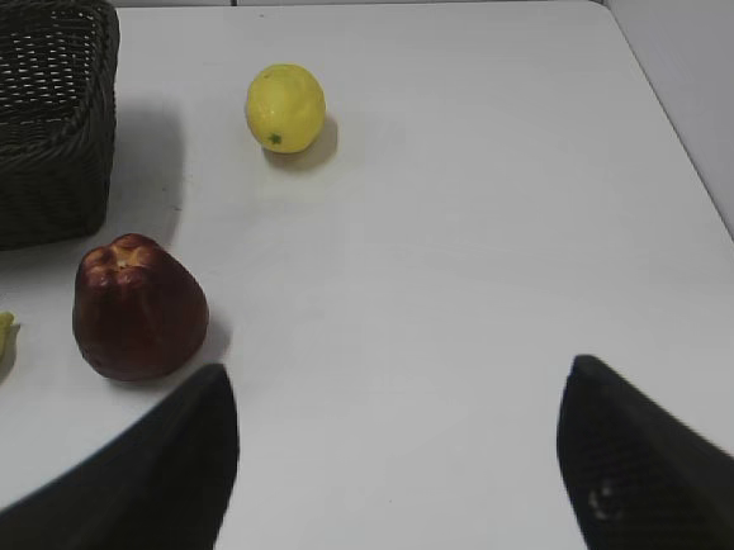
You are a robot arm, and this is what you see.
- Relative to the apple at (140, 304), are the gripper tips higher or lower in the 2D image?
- lower
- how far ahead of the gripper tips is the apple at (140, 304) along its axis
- around 190 millimeters
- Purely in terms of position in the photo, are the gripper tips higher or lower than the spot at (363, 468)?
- higher
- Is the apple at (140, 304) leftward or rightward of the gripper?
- left
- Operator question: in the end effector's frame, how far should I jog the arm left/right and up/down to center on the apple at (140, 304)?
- left by 131 millimeters; down by 70 millimeters
